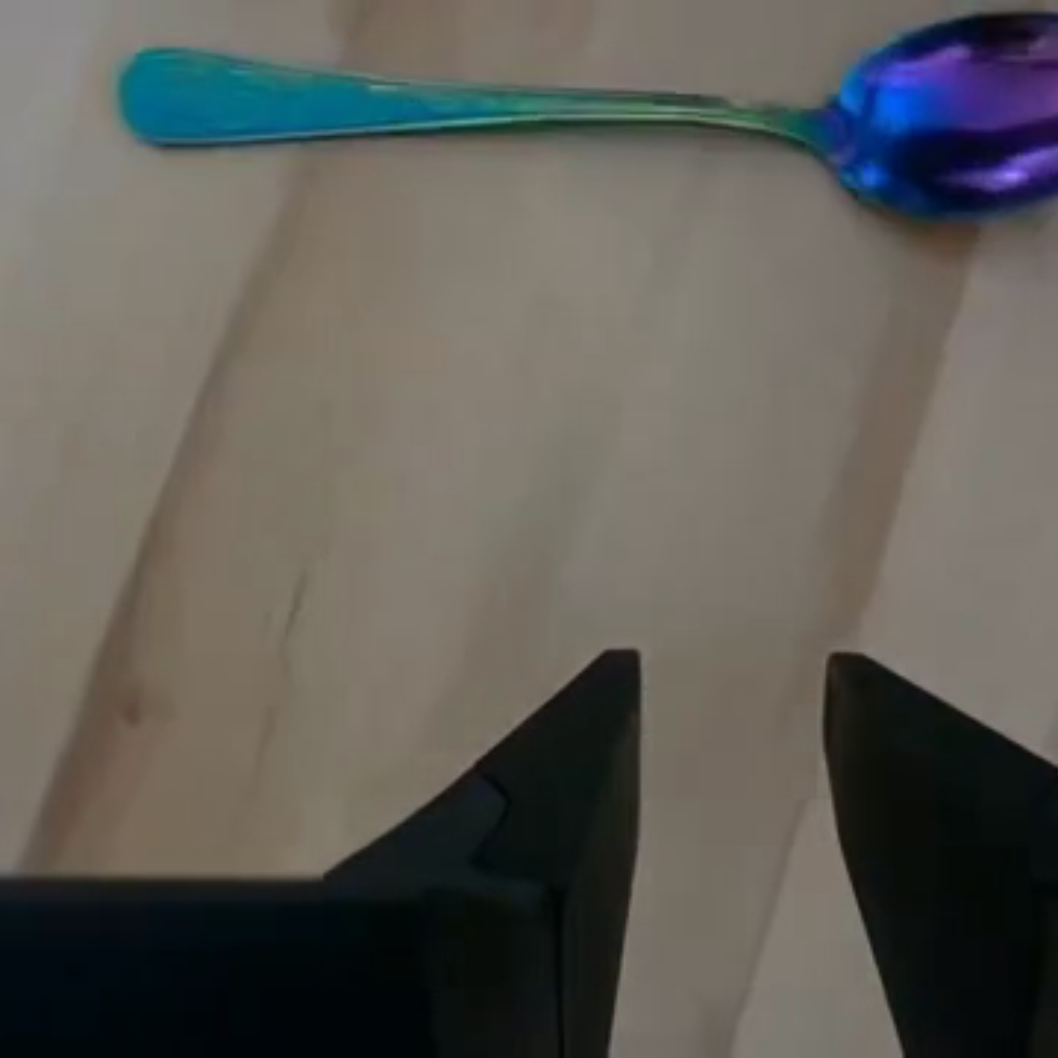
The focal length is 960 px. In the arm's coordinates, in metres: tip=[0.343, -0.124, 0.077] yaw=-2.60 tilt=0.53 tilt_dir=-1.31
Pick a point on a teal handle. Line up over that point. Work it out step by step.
Teal handle: at (204, 98)
Where the gripper would land: (649, 700)
Error right in the picture ≈ -0.087 m
Error up in the picture ≈ 0.114 m
Picture right, in the arm's axes = (cos(yaw), sin(yaw)) = (cos(-2.60), sin(-2.60)) = (-0.857, -0.516)
Picture up, in the arm's axes = (-sin(yaw), cos(yaw)) = (0.516, -0.857)
Move = error right · picture right + error up · picture up = -0.087 · (-0.857, -0.516) + 0.114 · (0.516, -0.857) = (0.133, -0.053) m
Goal = tip + move = (0.343, -0.124) + (0.133, -0.053) = (0.476, -0.177) m
Distance to move = √(0.133² + (-0.053)²) = 0.143 m
Lined up before the move (within 0.02 m)? 0.143 ≥ 0.02, so no
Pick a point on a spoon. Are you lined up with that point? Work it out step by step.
Spoon: at (1009, 101)
Where the gripper would land: (649, 700)
Error right in the picture ≈ 0.064 m
Error up in the picture ≈ 0.110 m
Picture right, in the arm's axes = (cos(yaw), sin(yaw)) = (cos(-2.60), sin(-2.60)) = (-0.857, -0.516)
Picture up, in the arm's axes = (-sin(yaw), cos(yaw)) = (0.516, -0.857)
Move = error right · picture right + error up · picture up = 0.064 · (-0.857, -0.516) + 0.110 · (0.516, -0.857) = (0.002, -0.127) m
Goal = tip + move = (0.343, -0.124) + (0.002, -0.127) = (0.345, -0.251) m
Distance to move = √(0.002² + (-0.127)²) = 0.127 m
Lined up (within 0.02 m)? 0.127 ≥ 0.02, so no
